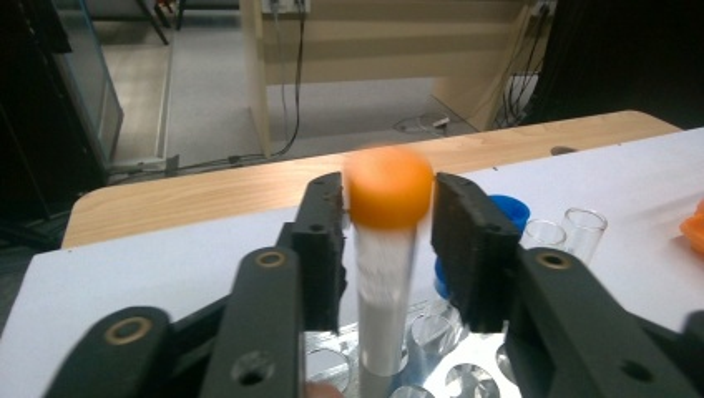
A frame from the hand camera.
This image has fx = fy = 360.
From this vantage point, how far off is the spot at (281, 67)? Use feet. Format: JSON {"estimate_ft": 4.6}
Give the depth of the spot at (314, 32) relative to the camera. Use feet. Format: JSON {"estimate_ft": 4.5}
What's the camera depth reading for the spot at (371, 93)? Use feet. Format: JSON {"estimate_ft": 7.5}
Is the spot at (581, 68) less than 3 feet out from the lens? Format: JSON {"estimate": false}
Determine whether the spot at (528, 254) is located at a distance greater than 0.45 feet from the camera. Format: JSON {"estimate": false}
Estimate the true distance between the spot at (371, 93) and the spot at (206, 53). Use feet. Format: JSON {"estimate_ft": 4.6}
